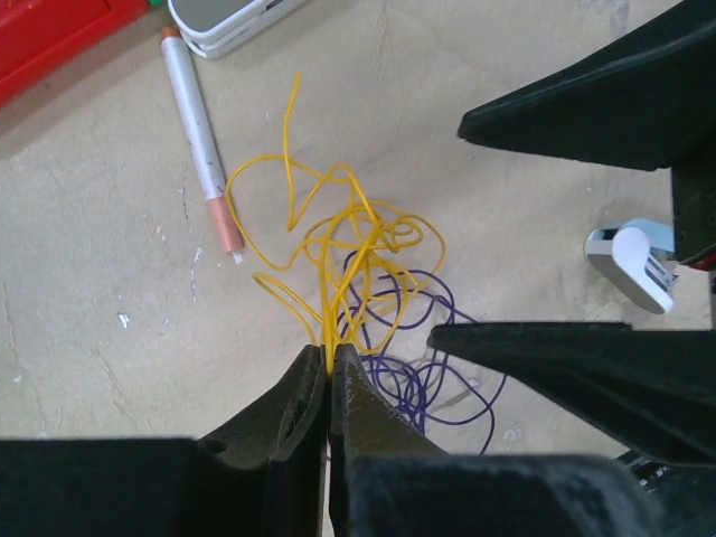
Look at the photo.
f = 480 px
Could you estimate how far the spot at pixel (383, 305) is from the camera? About 29.1 centimeters.
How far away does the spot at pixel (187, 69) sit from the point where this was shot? About 25.5 centimeters.
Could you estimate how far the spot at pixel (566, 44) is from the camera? About 29.9 centimeters.
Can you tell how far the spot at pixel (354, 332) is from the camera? About 28.6 centimeters.
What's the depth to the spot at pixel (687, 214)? About 16.0 centimeters.
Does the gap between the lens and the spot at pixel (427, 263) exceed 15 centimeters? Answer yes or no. Yes.
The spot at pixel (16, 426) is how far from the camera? About 26.2 centimeters.
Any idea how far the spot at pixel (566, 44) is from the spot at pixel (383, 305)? About 19.9 centimeters.
